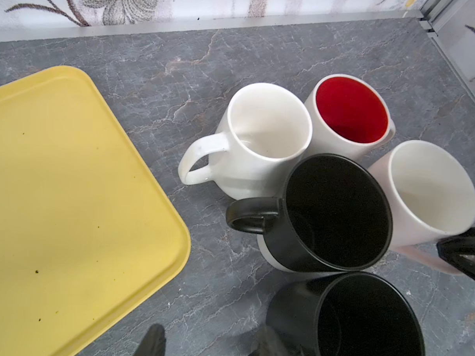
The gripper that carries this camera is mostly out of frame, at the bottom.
From the hand's current position, the pale mug at (241, 149) is to the right.
With the gripper as reference, the tray at (26, 235) sits to the left.
Measured at the fingertips, my distance to the black mug at (324, 227) is 0.214 metres.
The along-axis distance from the fingertips to the tray at (26, 235) works out to 0.144 metres.
